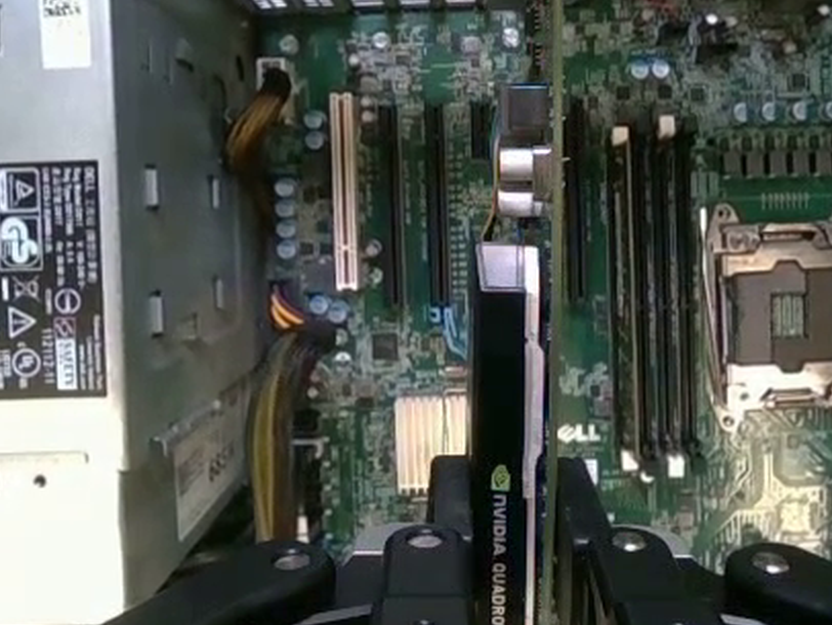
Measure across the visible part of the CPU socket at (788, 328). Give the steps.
True size ≈ 8.2 cm
Endpoints: (785, 224), (791, 406)
Apparent size = √((791 − 785)² + (406 − 224)²) = 182 px
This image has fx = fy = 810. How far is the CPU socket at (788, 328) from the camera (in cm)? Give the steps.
Depth = focal length × true size ÷ apparent size = 810 × 8.2 ÷ 182 = 36.5 cm
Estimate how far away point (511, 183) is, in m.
0.146
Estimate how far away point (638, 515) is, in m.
0.365
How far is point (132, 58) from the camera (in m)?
0.232
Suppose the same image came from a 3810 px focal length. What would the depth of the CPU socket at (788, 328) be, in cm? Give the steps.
Depth = focal length × true size ÷ apparent size = 3810 × 8.2 ÷ 182 = 171.7 cm
